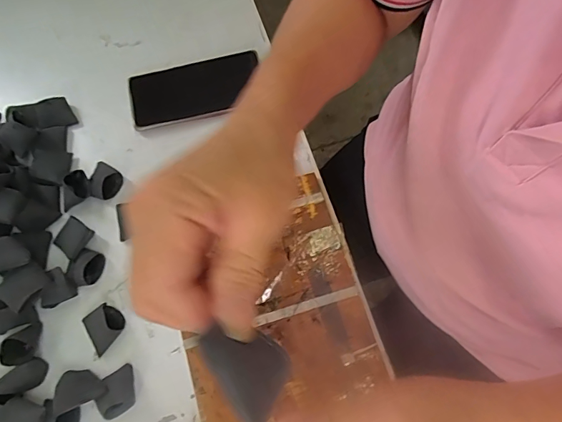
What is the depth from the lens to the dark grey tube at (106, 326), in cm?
39.9
